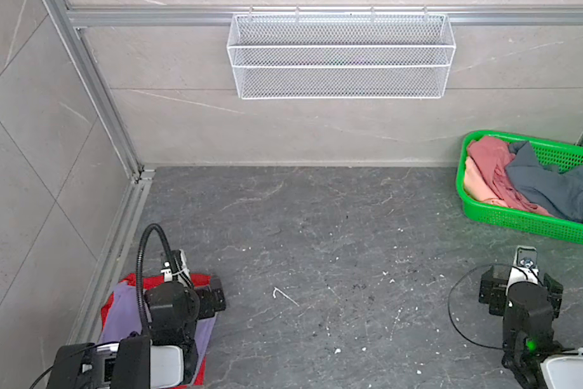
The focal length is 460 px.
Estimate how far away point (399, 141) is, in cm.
120.5
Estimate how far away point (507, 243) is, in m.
1.082
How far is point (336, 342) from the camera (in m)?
0.923
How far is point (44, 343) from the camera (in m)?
0.898
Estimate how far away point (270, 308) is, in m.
0.970
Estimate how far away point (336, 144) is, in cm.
120.3
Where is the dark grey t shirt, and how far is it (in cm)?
(578, 194), 108.0 cm
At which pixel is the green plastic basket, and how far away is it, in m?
(551, 154), 1.159 m
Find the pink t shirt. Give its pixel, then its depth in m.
(487, 178), 1.059 m
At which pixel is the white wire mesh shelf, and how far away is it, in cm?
(261, 61), 89.5 cm
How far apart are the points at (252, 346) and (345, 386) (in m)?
0.199
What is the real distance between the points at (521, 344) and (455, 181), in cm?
45.1
